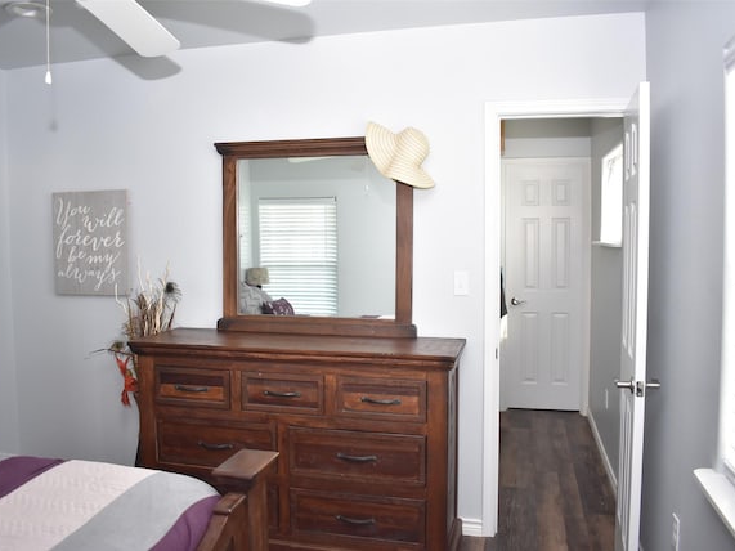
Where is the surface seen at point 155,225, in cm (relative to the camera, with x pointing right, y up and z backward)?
(-112, 26, -320)

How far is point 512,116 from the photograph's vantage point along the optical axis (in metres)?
2.81

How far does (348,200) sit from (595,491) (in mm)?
2111

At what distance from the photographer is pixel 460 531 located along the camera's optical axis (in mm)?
2829

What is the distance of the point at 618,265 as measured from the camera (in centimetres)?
345

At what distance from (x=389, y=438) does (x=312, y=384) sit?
0.38m

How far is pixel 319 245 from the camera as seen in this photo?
300 cm

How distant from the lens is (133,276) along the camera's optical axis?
3.26 meters

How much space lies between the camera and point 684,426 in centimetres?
203

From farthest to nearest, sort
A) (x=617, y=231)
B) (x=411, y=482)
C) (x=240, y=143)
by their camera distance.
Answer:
(x=617, y=231)
(x=240, y=143)
(x=411, y=482)

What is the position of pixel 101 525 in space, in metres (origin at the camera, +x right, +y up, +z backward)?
(-0.60, -0.56, -1.36)

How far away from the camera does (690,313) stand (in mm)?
1973

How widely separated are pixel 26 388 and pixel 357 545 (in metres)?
2.19

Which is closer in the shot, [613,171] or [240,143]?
[240,143]

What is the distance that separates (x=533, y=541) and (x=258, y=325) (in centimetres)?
164

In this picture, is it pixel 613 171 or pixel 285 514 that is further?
pixel 613 171

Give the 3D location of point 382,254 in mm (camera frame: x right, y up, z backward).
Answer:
(73, 101, -2917)

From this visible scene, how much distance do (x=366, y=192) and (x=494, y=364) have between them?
1.01 meters

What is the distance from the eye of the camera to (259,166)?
303 cm

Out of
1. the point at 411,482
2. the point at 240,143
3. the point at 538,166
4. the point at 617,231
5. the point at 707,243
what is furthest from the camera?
the point at 538,166

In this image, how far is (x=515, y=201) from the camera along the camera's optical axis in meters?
4.85

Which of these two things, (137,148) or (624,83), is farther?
(137,148)

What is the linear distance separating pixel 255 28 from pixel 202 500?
2118 millimetres
